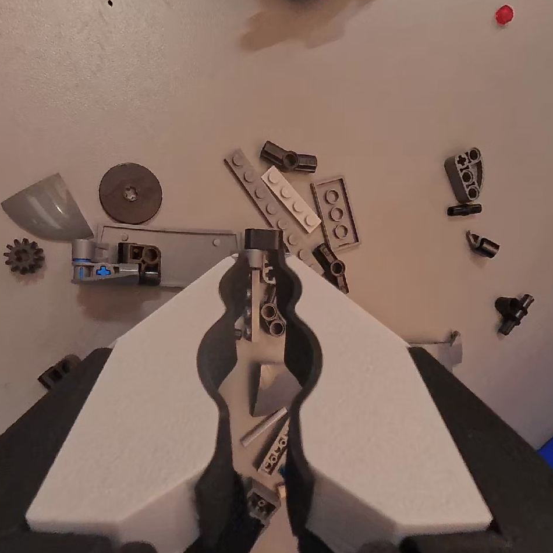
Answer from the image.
1. how far away is the spot at <80, 78> from the slim grey Technic sub-assembly @ <262, 325>
4.8 inches.
2. Depth check: which is nearer the camera, the spot at <132, 141> or the spot at <457, 512>?
The spot at <457, 512>.
3. How far is the slim grey Technic sub-assembly @ <262, 325> from where the picture was taken?
7.9 inches.
4. How much distance separates the camera from the spot at <69, 159>?
7.1 inches.
5. Between the spot at <69, 159> and the spot at <185, 10>, how far is it?
3.1 inches.
6. Judge whether the spot at <291, 337> lies more than 10 inches away from the camera. Answer yes or no.
No.
7. If I'm looking through this camera, how far away is the spot at <80, 78>?
7.2 inches.
8. Less than 3 inches from the camera: is that where the spot at <185, 10> is? Answer yes or no.
No.
